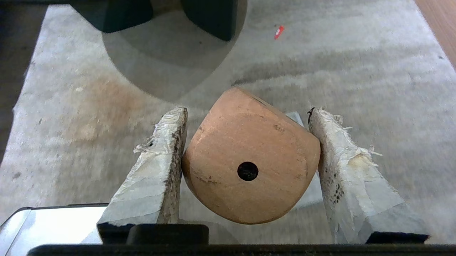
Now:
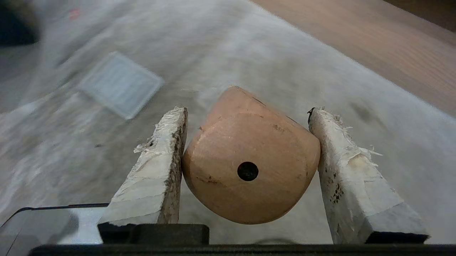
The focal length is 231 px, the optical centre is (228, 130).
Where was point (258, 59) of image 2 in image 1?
[350, 119]
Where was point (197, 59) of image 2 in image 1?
[282, 96]
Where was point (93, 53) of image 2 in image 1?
[177, 56]
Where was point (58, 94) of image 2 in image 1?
[133, 89]
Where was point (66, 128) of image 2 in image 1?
[132, 127]
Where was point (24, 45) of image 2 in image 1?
[116, 28]
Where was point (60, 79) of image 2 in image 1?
[139, 73]
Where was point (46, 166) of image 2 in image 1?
[105, 160]
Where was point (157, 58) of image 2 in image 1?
[240, 82]
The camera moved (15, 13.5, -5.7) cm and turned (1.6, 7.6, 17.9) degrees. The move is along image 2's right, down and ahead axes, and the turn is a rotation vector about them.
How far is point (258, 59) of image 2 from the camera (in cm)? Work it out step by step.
Match in image 1: (350, 119)
Lens distortion: small
Corrected for the turn = (350, 119) rotated by (-1.6, -7.6, -17.9) degrees = (306, 96)
Parallax in x = 306 - 258 = 48 px
Pixels from centre = 306 - 228 = 78 px
Depth = (focal length * move right - pixels from centre * move ahead) / parallax = (231 * 15 - 78 * (-5.7)) / 48 = (3465 - (-444.6)) / 48 = 3909.6 / 48 = 81.5 cm
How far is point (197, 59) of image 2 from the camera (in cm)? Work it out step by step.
Match in image 1: (282, 96)
Lens distortion: small
Corrected for the turn = (282, 96) rotated by (-1.6, -7.6, -17.9) degrees = (239, 93)
Parallax in x = 239 - 197 = 42 px
Pixels from centre = 239 - 228 = 11 px
Depth = (focal length * move right - pixels from centre * move ahead) / parallax = (231 * 15 - 11 * (-5.7)) / 42 = (3465 - (-62.7)) / 42 = 3527.7 / 42 = 84.0 cm
